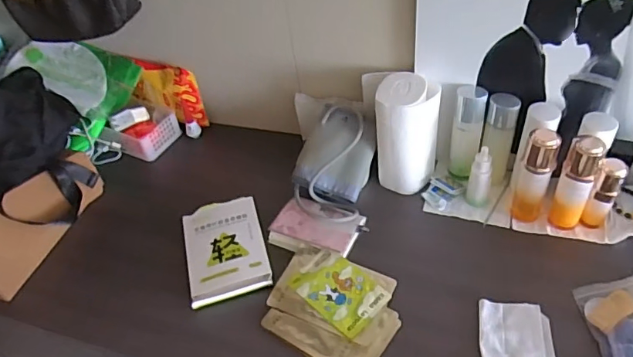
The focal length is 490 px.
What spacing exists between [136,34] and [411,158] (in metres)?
0.565

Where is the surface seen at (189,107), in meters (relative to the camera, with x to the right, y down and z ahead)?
(-0.250, -0.140, 0.971)

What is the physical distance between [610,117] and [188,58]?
718 mm

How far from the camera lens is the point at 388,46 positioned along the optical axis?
768 millimetres

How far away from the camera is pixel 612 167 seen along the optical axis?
669 millimetres

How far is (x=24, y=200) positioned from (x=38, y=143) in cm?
8.7

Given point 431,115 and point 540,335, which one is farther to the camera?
point 431,115

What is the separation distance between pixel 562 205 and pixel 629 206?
13.3 cm

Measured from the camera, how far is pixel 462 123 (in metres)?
0.774

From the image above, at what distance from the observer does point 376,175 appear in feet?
2.879

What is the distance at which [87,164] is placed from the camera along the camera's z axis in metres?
0.899

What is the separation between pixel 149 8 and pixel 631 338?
89.6cm

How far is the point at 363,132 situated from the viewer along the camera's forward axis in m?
0.801

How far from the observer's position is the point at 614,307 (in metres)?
0.626

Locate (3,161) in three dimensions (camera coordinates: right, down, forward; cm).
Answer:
(-45.0, -2.4, 72.1)

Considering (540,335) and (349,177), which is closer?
(540,335)

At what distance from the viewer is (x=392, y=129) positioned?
2.464ft

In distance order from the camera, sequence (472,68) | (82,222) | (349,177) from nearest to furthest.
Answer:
(472,68) < (349,177) < (82,222)

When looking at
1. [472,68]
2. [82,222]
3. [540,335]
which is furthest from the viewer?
[82,222]

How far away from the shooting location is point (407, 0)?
69.2 centimetres

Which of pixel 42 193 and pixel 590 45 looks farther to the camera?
pixel 42 193

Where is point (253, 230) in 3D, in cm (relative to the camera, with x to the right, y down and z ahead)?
(-10.1, 8.3, 79.3)

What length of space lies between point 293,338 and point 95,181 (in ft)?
1.491
